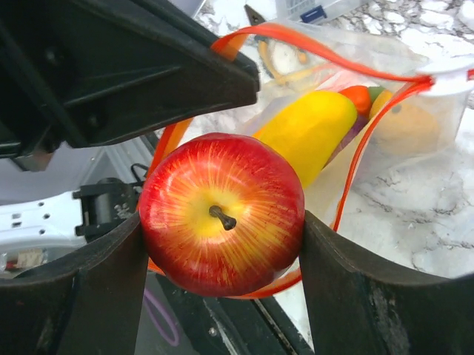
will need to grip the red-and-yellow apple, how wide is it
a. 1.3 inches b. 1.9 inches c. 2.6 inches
c.

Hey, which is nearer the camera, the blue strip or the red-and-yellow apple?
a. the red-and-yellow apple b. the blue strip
a.

